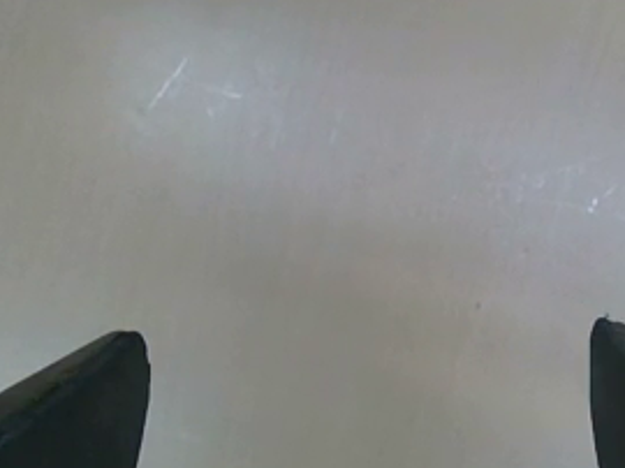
### the surface at (103, 464) further than 10 in from cam
No.

### Give the depth of the surface at (271, 123) relative to the camera. (in inches)
11.3 in.

### does the camera sit more than 30 in from the surface at (165, 427)
No.

### Tell me the distance from the camera to the surface at (591, 281). (in inches)
10.7 in.

### Looking at this photo, what's the depth of the surface at (538, 392), in inches?
10.8 in.

### What is the depth value of the surface at (475, 89), in inches?
11.0 in.

### Find the distance between the surface at (538, 82) and the camera. (in inches)
10.9 in.

